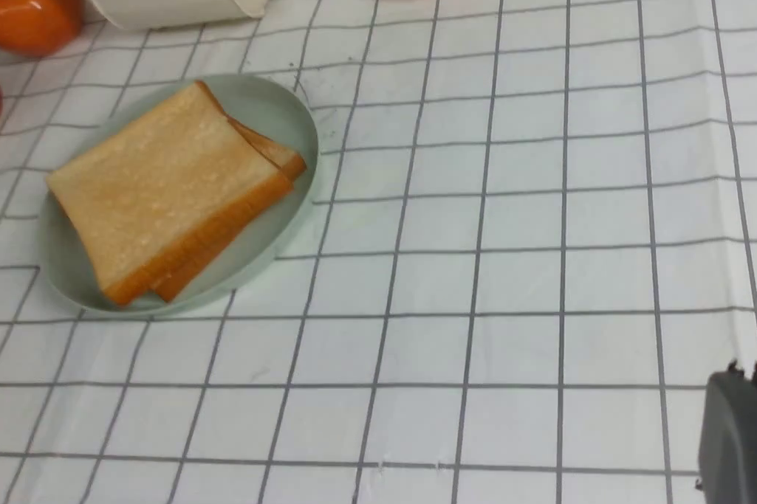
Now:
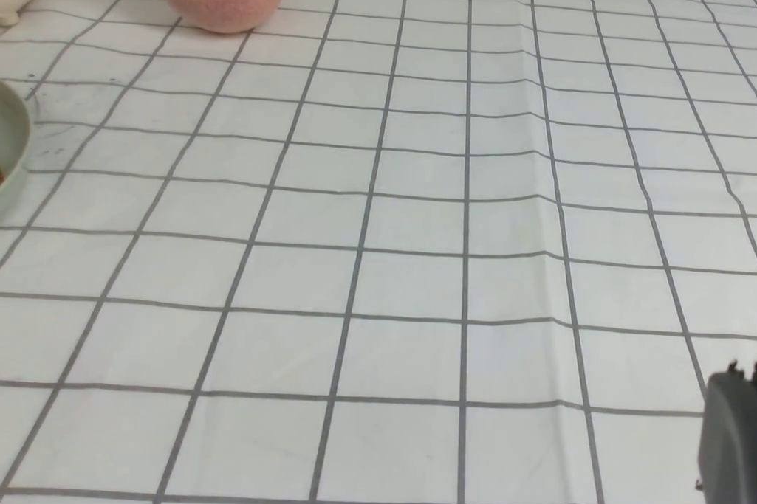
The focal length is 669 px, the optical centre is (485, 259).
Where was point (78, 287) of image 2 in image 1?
[379, 244]
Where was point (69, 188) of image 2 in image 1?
[349, 165]
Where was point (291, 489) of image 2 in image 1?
[546, 375]
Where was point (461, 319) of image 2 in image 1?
[650, 244]
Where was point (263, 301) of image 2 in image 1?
[502, 243]
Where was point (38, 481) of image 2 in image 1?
[394, 378]
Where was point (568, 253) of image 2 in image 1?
[739, 173]
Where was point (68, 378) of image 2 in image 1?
[391, 311]
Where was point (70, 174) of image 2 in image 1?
[346, 153]
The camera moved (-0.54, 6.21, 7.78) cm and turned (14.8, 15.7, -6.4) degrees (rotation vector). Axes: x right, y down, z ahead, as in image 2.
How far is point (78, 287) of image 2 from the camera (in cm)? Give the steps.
In image 1: (379, 244)
Lens distortion: small
Without the rotation = (379, 244) rotated by (-14.8, -15.7, 6.4) degrees = (163, 403)
Disparity in y = 403 − 287 = 116 px
Pixels from centre = 403 − 259 = 144 px
Depth = (focal length × move down − pixels from centre × move ahead) ÷ disparity = (669 × 6.21 − 144 × 7.78) ÷ 116 = (4154.49 − 1120.32) ÷ 116 = 3034.17 ÷ 116 = 26.2 cm
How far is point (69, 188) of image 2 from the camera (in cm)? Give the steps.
In image 1: (349, 165)
Lens distortion: small
Without the rotation = (349, 165) rotated by (-14.8, -15.7, 6.4) degrees = (145, 312)
Disparity in y = 312 − 188 = 124 px
Pixels from centre = 312 − 259 = 53 px
Depth = (focal length × move down − pixels from centre × move ahead) ÷ disparity = (669 × 6.21 − 53 × 7.78) ÷ 124 = (4154.49 − 412.34) ÷ 124 = 3742.15 ÷ 124 = 30.2 cm
